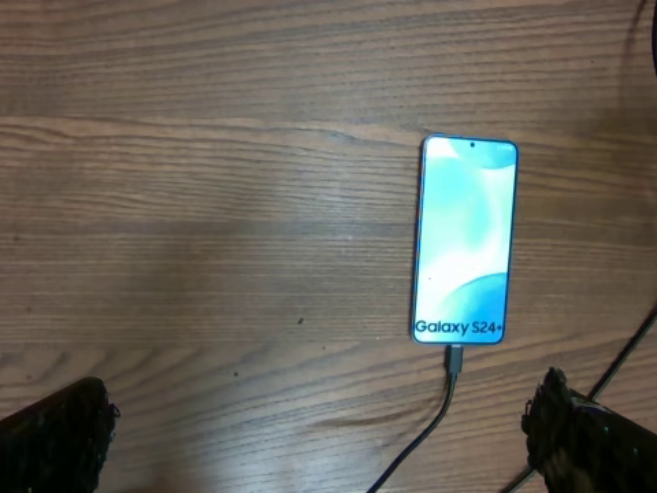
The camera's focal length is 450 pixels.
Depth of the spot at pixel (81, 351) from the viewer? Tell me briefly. 12.3in, roughly.
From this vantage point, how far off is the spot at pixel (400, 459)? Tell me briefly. That's 13.8in.
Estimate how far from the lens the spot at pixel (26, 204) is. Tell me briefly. I'd estimate 11.9in.
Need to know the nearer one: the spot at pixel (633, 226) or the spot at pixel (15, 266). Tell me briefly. Going with the spot at pixel (15, 266).
